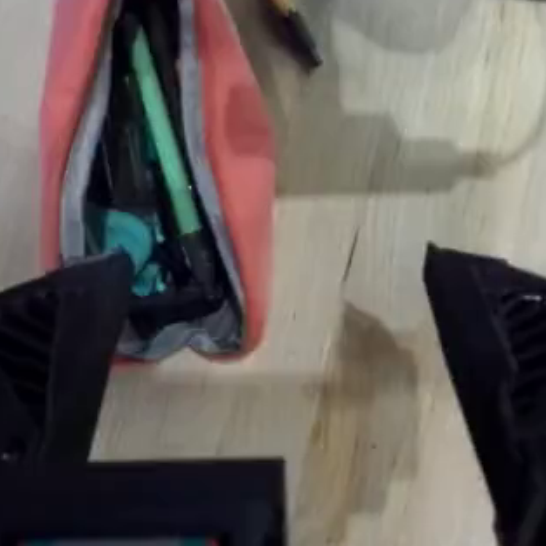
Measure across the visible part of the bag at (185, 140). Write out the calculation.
Real size: about 9.9 cm
Endpoints: (40, 140), (272, 140)
Size in the image = 272 - 40 = 232 px
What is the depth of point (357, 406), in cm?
34.0
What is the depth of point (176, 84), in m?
0.31
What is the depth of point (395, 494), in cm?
33.7
